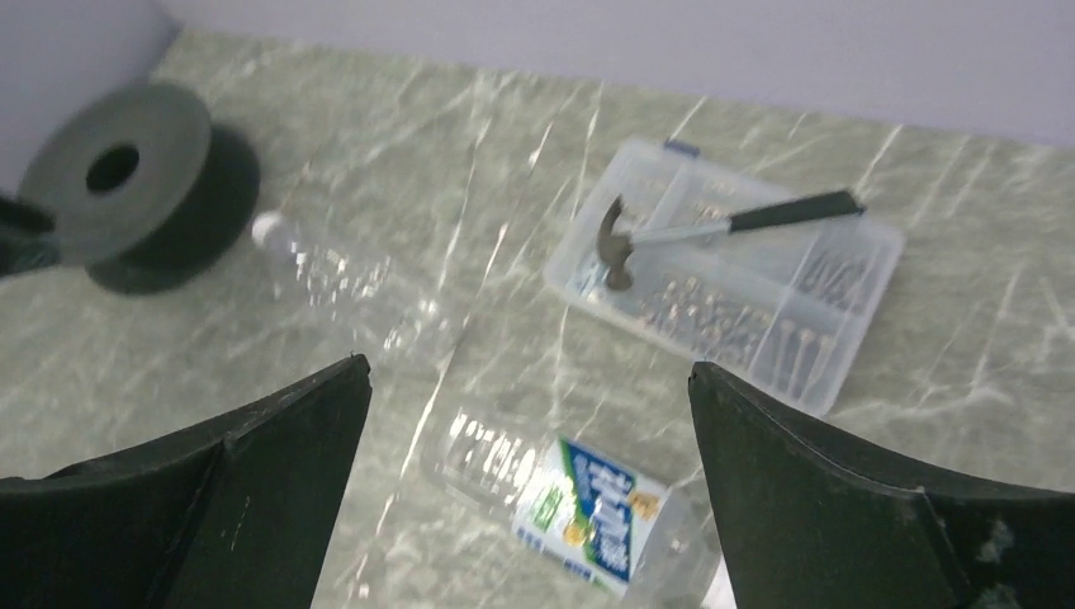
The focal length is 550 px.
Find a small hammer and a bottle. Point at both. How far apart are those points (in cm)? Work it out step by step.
Small hammer: pixel (834, 203), depth ≈ 35.2 cm
Bottle: pixel (368, 297), depth ≈ 46.0 cm
Offset in the image plane ≈ 34.0 cm
Depth offset = 46.0 - 35.2 = 10.8 cm
Distance = sqrt(offset in the image plane^2 + depth offset^2) = sqrt(34.0^2 + 10.8^2) = 35.7 cm
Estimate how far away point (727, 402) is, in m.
0.117
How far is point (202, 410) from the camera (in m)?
0.450
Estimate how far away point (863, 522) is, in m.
0.066
